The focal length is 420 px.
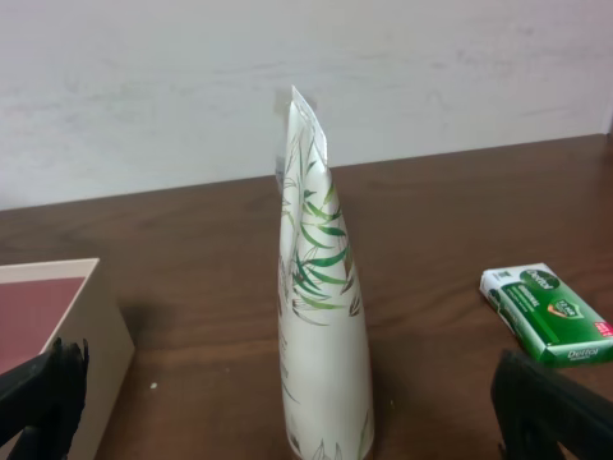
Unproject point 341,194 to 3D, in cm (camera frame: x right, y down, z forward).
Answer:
(4.5, -4.6, 54.0)

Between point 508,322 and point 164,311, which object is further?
point 164,311

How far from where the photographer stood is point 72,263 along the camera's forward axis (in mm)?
279

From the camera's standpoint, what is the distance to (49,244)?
1.593 feet

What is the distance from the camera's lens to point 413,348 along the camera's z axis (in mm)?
315

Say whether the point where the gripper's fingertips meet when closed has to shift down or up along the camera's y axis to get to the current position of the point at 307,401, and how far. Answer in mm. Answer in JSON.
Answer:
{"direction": "down", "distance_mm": 46}

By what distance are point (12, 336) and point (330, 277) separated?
0.282 m

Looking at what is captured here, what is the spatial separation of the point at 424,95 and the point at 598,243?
0.280 metres

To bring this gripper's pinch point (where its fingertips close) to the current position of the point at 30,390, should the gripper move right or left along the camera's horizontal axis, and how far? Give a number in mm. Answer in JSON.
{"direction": "left", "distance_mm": 46}

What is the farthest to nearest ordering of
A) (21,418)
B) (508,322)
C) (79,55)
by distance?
(79,55)
(508,322)
(21,418)

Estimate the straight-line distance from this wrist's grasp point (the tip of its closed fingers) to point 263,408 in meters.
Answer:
0.205

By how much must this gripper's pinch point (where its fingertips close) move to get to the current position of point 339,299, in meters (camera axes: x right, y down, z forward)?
(0.018, -0.006, 0.076)

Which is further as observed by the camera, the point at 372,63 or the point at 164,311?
the point at 372,63

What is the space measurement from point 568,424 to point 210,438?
0.240m

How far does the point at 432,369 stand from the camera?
298 millimetres

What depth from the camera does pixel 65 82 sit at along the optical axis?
0.502 m

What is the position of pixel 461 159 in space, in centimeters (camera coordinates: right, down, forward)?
(22.3, -10.2, 60.7)

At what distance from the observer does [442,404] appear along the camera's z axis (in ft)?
0.898

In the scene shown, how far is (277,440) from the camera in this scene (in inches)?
10.20

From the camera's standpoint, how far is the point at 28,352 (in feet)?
1.041

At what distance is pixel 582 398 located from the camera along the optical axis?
72 mm

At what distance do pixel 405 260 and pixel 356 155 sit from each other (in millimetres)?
237

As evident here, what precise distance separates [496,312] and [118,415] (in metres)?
0.297

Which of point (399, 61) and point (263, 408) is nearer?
point (263, 408)

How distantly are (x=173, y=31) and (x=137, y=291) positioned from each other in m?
0.314

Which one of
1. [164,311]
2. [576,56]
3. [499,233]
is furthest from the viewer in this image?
[576,56]

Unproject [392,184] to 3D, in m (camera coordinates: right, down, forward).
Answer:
(0.113, -0.060, 0.555)
